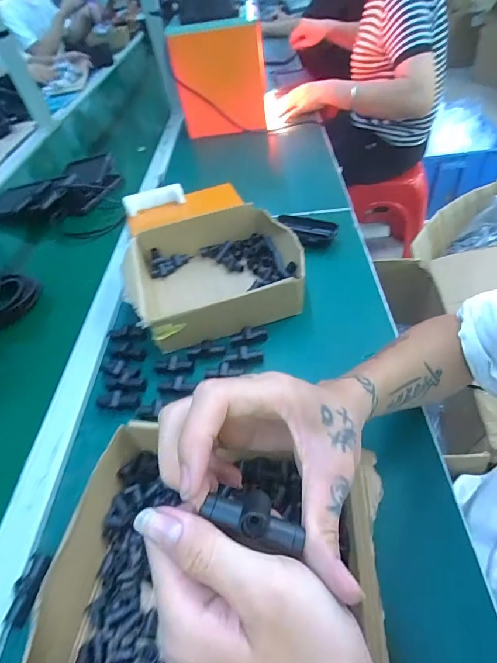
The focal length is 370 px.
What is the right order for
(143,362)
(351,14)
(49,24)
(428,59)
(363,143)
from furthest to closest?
(49,24) → (351,14) → (363,143) → (428,59) → (143,362)

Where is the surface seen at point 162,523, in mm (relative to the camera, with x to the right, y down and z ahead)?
(-37, 85, 173)

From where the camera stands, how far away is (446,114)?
1450mm

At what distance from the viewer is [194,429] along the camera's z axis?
166mm

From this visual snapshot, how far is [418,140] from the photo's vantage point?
41.48 inches

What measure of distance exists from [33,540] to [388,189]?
1.241 m

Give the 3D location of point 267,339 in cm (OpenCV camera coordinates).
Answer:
(2.7, 0.9, 49.6)

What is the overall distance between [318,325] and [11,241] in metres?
0.719

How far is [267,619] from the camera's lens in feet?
0.492

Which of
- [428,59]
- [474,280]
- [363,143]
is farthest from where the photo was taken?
[363,143]

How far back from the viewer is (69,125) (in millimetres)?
2200

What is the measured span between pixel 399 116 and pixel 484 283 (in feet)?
1.954

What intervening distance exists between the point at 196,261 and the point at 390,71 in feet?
2.451

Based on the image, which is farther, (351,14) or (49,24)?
(49,24)

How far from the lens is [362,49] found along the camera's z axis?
3.127 feet

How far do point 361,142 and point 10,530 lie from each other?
1.146 metres

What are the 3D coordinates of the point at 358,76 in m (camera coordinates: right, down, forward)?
(0.307, -0.711, 0.979)

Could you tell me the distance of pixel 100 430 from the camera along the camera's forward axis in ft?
1.435

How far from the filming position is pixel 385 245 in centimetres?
157.5

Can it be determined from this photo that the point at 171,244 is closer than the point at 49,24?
Yes

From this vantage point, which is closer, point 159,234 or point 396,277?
point 159,234

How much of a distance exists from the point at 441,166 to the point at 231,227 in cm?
124.1

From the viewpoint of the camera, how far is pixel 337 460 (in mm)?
202
